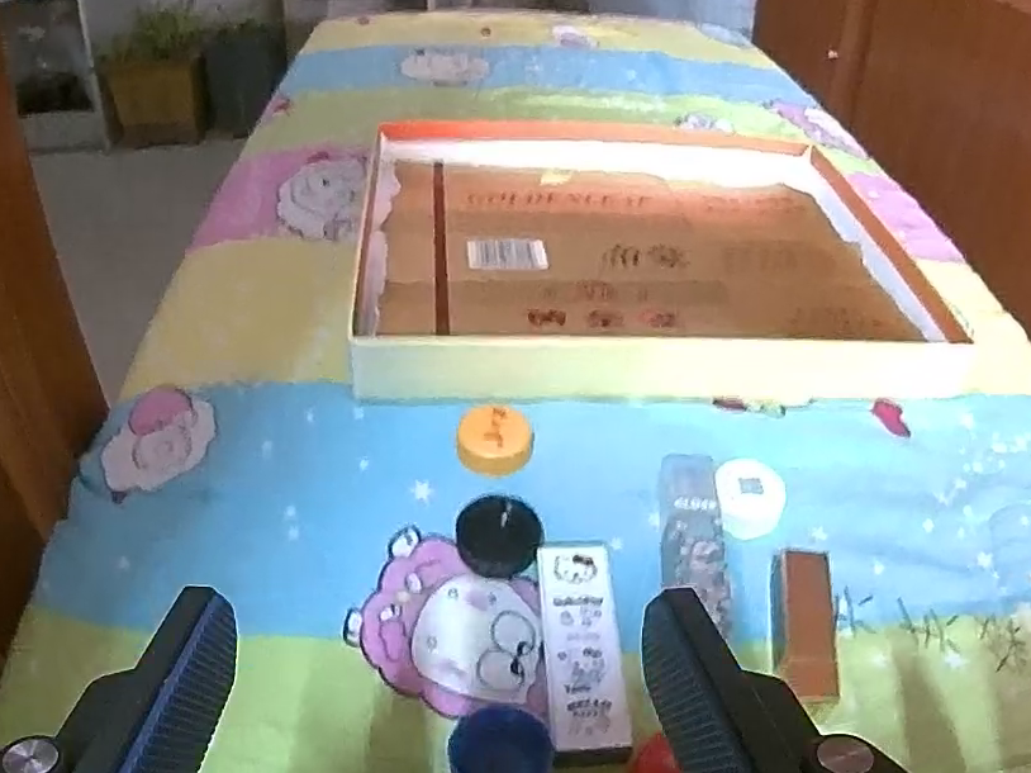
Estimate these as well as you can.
Operator: If the blue cap at pixel column 497, row 749 were perfectly sharp in this shot, would any blur on the yellow cap at pixel column 497, row 440 come from it being in front of the focus or behind the focus?
Robot: behind the focus
Operator: Cropping away the upper part of the picture bit by bit, which of the blue cap at pixel column 497, row 749 or the yellow cap at pixel column 497, row 440 is the last to remain?
Robot: the blue cap
Operator: If the yellow cap at pixel column 497, row 440 and the blue cap at pixel column 497, row 749 were slid sideways until both sat on one line of sight from the camera, which would be hidden behind the other, the yellow cap at pixel column 497, row 440 or the blue cap at pixel column 497, row 749?
Robot: the yellow cap
